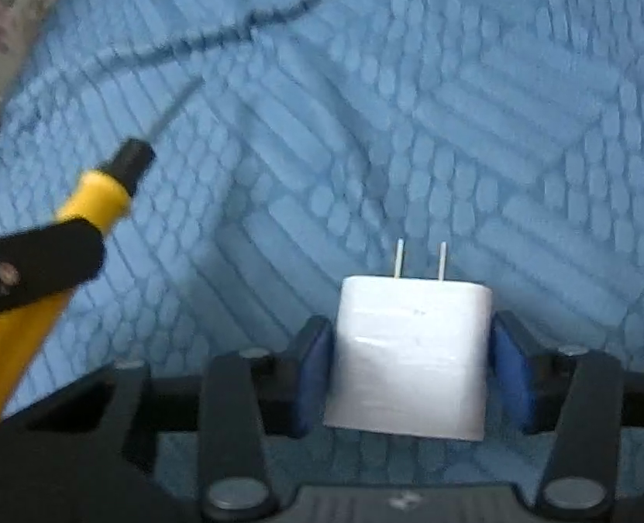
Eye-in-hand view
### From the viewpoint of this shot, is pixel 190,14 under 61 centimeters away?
Yes.

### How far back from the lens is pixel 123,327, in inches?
9.1

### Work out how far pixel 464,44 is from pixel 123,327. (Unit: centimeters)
19.0

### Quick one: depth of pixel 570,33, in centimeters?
22.1

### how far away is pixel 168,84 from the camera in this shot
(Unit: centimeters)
26.8

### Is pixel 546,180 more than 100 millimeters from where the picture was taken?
Yes.

